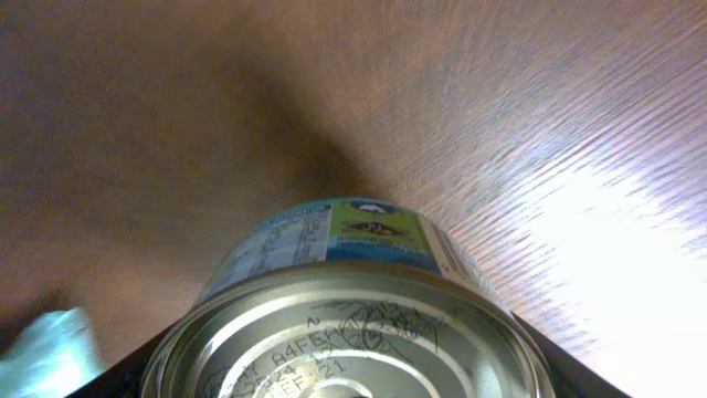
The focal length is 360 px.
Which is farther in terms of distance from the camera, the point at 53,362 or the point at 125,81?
the point at 53,362

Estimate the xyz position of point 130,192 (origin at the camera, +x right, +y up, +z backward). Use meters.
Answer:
(-0.074, 0.002, -0.119)

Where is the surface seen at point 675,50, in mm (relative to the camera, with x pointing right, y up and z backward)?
(93, 42, -101)

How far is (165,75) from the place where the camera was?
0.105m

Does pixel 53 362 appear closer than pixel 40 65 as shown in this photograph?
No

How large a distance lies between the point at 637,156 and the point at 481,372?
97 mm

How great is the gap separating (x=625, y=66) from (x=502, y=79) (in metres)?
0.036

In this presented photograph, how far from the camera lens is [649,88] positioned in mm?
105

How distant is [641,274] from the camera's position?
130mm

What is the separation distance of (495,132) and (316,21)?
0.062 m

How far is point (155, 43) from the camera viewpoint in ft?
0.334

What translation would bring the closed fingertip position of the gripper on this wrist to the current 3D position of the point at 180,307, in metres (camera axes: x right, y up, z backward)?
(-0.065, -0.007, -0.042)

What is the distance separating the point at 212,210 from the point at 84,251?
0.052 meters

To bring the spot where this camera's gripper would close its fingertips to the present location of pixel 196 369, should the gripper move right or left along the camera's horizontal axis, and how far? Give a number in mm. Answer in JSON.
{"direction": "left", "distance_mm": 26}

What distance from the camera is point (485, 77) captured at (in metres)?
0.105

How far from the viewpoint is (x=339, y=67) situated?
0.104m

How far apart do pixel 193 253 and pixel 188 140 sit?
0.135 feet

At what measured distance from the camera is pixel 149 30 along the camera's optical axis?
0.330 ft

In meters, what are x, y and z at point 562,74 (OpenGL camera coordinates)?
(0.062, 0.036, -0.104)

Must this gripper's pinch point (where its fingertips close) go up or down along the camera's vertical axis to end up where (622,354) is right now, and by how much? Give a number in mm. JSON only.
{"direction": "down", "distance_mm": 29}

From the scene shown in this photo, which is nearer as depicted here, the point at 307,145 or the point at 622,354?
the point at 307,145

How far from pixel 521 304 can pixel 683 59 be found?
9.2 centimetres

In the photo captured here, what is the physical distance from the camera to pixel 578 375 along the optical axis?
2.39 inches

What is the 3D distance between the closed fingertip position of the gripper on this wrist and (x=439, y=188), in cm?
5.3

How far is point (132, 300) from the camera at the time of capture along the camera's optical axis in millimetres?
136
